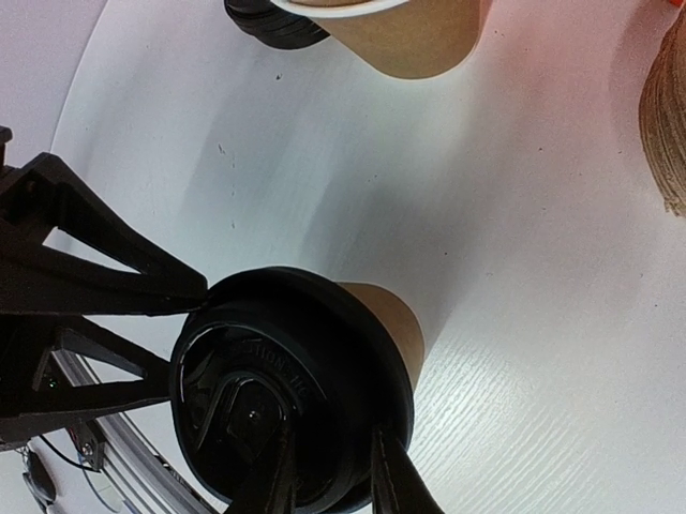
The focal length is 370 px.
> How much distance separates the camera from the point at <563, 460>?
Approx. 15 centimetres.
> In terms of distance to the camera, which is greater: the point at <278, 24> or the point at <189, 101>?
The point at <189, 101>.
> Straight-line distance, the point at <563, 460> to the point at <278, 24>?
Approx. 29 centimetres.
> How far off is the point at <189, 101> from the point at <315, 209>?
Approx. 14 centimetres.
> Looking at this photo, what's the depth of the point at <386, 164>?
Approx. 19 centimetres.
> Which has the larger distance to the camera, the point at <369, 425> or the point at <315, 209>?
The point at <315, 209>.
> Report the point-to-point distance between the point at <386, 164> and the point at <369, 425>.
Approx. 13 centimetres.
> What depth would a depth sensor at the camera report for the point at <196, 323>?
Approx. 10 centimetres.
